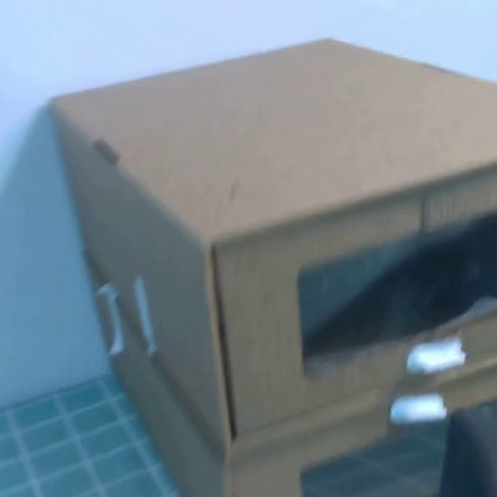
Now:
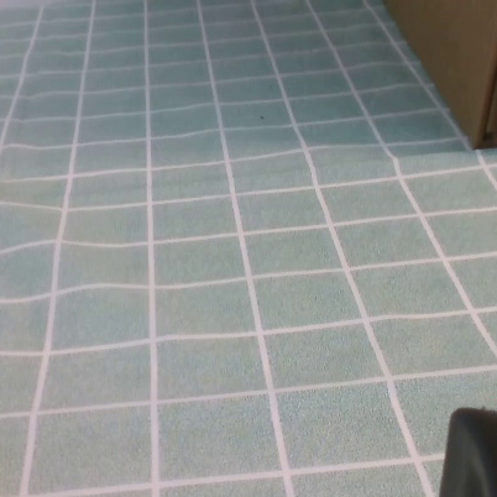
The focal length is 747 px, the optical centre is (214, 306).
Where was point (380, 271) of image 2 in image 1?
out of view
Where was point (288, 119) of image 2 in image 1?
out of view
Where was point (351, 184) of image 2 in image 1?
out of view
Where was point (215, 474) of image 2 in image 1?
out of view
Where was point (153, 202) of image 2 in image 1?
out of view
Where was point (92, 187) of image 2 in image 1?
out of view
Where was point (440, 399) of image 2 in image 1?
out of view
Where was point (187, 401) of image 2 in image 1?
out of view
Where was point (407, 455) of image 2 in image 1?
out of view
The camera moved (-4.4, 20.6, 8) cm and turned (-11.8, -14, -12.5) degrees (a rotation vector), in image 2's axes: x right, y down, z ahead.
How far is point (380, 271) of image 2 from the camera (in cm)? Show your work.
Match in image 1: out of view, so can't triangulate
Depth ≈ 35.9 cm
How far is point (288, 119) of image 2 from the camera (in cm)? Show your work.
Match in image 1: out of view, so can't triangulate
Depth ≈ 48.4 cm
